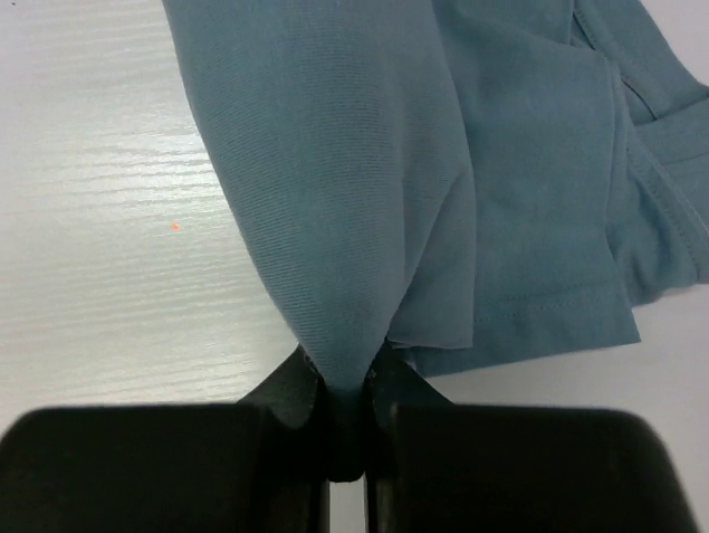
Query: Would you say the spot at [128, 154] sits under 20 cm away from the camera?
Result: yes
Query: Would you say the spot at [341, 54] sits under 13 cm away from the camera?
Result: yes
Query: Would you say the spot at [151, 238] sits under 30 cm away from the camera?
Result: yes
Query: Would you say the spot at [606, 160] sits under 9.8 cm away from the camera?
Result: no
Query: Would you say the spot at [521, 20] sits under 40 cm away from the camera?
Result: yes
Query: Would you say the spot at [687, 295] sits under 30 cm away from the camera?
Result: yes
